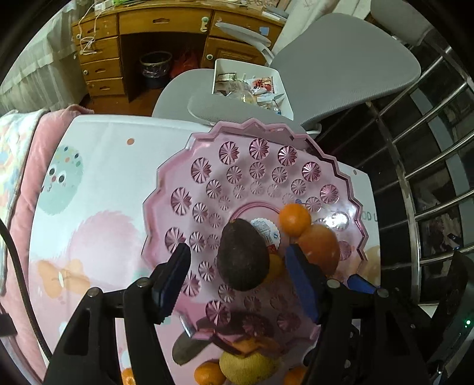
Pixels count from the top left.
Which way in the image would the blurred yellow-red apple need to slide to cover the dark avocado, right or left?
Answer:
left
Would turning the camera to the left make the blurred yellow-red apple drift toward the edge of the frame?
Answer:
yes
